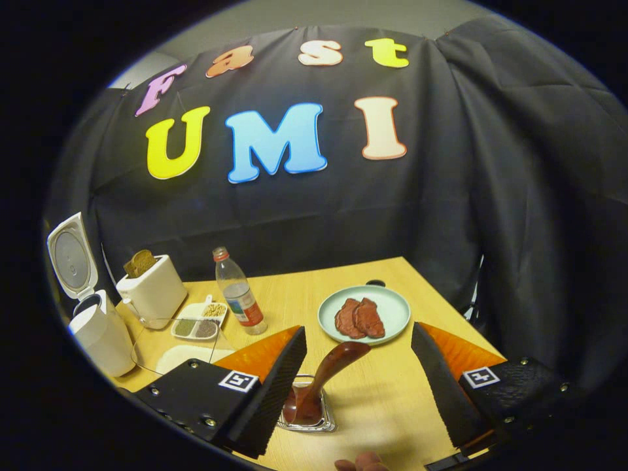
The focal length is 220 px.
Input: Range to the surface at (273,103) (inches)? A rough figure will do.
Output: Somewhere near 25 inches.
Input: Taking depth into account, what's the distance between the surface at (392,205) and the surface at (470,135) (inches)? A rough figure will do.
Output: 19 inches
Input: How far does the camera sit from the surface at (462,93) (inches)? A rough figure will do.
Output: The camera is 21 inches from the surface at (462,93).
Input: What's the depth to the surface at (470,135) (inches)? A rough figure will do.
Output: The surface at (470,135) sits about 22 inches away.
Input: Depth of the surface at (360,99) from the viewer (inches)? A rough figure will do.
Output: Roughly 25 inches from the viewpoint.
